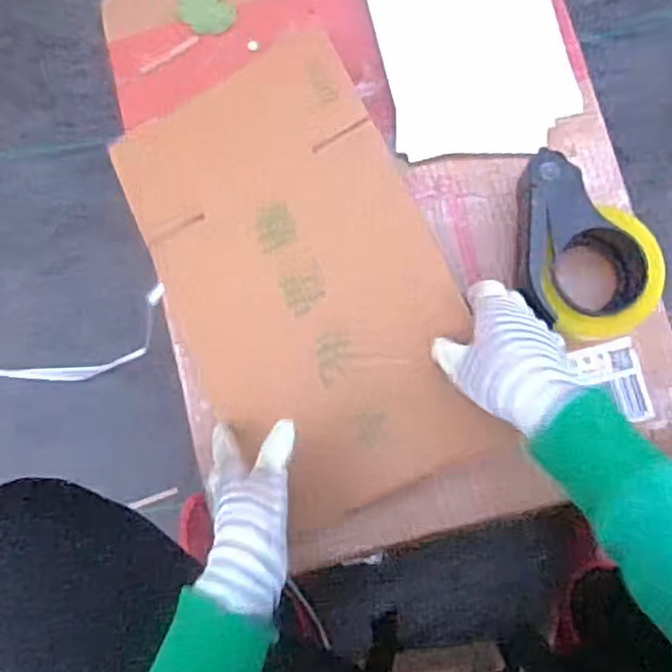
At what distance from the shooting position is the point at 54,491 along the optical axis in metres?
0.525

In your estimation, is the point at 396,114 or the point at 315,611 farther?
the point at 315,611

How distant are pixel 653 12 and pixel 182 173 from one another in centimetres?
67.1

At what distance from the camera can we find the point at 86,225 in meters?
0.987

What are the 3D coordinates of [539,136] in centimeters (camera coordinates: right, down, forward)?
(19.3, -19.0, 65.6)

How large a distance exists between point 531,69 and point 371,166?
0.208m

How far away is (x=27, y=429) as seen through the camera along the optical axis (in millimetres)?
874

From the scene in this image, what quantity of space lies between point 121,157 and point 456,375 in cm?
38.4

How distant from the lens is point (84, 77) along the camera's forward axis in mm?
966

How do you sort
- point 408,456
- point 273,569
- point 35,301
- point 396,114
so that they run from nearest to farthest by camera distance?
1. point 273,569
2. point 408,456
3. point 396,114
4. point 35,301

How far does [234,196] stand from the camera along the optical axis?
0.628 meters

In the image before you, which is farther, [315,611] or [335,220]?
[315,611]

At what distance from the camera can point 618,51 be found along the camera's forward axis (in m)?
0.930

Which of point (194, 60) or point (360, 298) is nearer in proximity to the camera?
point (360, 298)

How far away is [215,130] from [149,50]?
13.4 centimetres

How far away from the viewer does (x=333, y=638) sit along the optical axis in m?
0.743

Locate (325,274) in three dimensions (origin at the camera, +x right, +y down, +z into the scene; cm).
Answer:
(-0.9, -5.3, 59.2)

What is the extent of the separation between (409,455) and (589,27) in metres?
0.692

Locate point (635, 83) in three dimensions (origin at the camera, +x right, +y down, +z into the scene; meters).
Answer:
(0.402, -0.339, 0.925)

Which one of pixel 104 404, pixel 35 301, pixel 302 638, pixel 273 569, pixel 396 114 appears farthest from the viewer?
pixel 35 301

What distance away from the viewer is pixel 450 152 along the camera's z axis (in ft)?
2.171

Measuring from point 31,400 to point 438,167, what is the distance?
0.583 m

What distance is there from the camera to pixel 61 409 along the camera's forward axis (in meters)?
0.870
